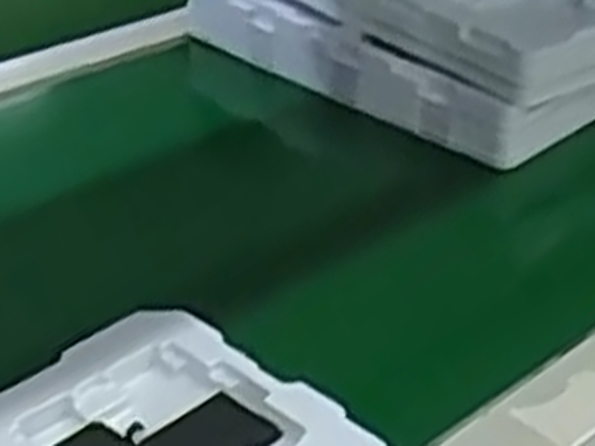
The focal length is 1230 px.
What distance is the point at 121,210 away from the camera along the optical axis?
1.15 m

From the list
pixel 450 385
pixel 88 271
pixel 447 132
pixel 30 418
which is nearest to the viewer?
pixel 30 418

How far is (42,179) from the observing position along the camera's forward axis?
114.6 centimetres

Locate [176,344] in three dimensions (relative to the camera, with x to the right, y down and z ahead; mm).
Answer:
(-53, 53, 551)

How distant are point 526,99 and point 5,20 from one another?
0.41 metres

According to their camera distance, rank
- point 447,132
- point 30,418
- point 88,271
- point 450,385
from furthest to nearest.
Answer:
point 88,271
point 450,385
point 447,132
point 30,418

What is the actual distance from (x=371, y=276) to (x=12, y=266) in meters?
0.40

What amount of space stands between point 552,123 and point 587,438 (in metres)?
0.27

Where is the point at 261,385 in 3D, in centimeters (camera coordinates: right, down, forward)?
(-1.5, 6.8, 52.6)

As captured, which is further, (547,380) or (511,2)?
(511,2)

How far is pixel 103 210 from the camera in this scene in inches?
45.35

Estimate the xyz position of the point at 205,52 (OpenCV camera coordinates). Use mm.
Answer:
(-64, -119, 861)

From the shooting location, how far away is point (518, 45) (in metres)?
0.69

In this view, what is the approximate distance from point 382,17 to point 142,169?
43.3cm

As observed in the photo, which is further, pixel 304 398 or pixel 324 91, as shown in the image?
pixel 324 91

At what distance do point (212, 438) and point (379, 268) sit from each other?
430 mm

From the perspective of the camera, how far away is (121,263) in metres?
1.17

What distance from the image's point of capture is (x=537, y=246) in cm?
82.7

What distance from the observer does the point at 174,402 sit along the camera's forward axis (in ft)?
1.75

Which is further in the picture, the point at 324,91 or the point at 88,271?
the point at 88,271

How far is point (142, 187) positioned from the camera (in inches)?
45.03

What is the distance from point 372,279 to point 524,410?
415 mm

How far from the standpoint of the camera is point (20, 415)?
51.3cm
